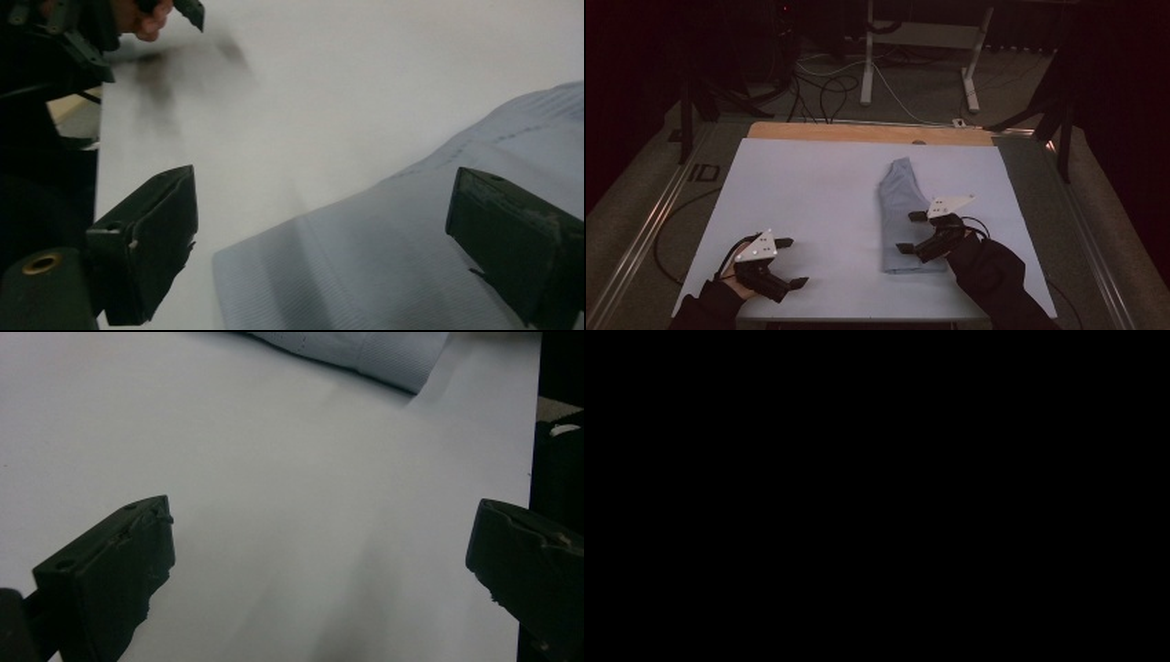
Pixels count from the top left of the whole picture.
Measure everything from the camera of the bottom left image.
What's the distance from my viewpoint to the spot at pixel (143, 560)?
8cm

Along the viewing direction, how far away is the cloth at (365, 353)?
24cm

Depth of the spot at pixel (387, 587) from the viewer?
15cm

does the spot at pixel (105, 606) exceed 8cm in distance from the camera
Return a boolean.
false

